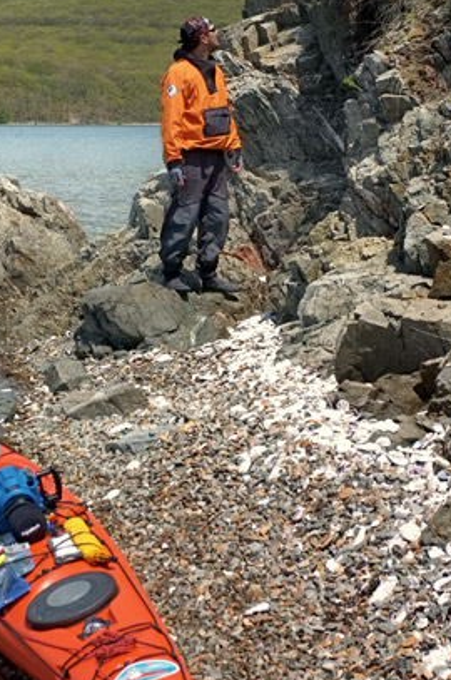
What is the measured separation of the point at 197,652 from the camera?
19.9 feet

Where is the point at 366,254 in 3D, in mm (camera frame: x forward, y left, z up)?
(11061, -1677, 1016)

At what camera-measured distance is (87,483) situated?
8.94m

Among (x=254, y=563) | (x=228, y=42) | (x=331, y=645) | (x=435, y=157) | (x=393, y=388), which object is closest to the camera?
(x=331, y=645)

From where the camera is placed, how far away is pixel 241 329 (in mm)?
12172

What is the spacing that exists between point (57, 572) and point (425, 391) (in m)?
3.43

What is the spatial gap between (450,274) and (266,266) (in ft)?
18.4

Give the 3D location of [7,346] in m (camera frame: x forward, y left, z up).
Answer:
(15.90, 3.79, -0.11)

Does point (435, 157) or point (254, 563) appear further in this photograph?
point (435, 157)

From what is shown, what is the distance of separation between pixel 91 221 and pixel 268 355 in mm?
19660

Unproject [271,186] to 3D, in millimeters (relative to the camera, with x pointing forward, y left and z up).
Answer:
(14440, -713, 2400)

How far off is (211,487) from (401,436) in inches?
67.4

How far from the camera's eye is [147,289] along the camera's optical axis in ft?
42.7

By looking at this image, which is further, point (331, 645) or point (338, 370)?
point (338, 370)

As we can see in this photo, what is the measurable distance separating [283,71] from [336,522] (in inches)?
373

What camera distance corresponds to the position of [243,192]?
14753 mm

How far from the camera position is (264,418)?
880 cm

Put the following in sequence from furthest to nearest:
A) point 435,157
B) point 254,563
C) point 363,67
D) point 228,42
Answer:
1. point 228,42
2. point 363,67
3. point 435,157
4. point 254,563

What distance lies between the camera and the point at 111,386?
10934mm

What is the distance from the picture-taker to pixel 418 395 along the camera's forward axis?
796cm

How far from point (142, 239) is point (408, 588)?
35.9 ft

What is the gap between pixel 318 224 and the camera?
12672 millimetres
